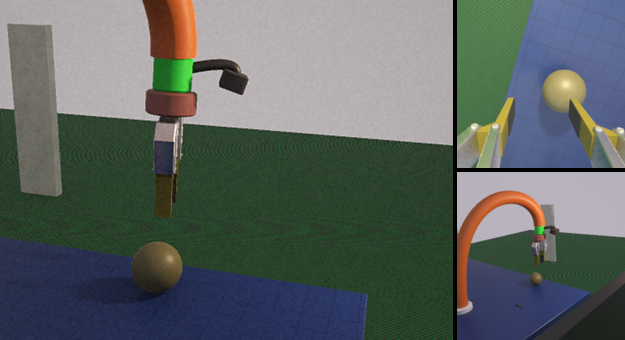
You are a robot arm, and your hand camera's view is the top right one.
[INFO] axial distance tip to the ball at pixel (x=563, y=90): 0.04 meters
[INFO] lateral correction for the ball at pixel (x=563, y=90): right
